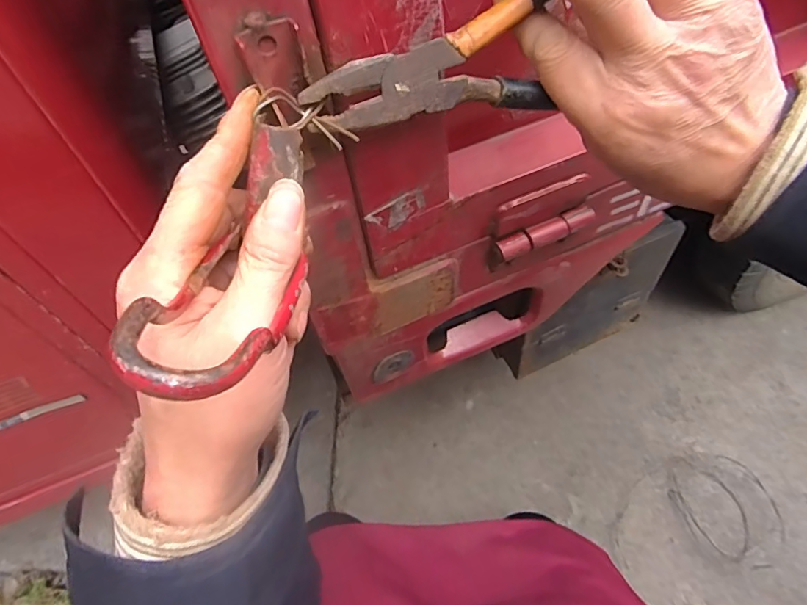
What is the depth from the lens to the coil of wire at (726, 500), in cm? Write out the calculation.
Edges: (691, 452), (758, 556)
Physical size across the line of sight: about 21.1 cm
Apparent size = sqrt((758 - 691)^2 + (556 - 452)^2) = 124 px
Focal length: about 490 px
Depth = focal length * physical size / apparent size = 490 * 21.1 / 124 = 83.4 cm
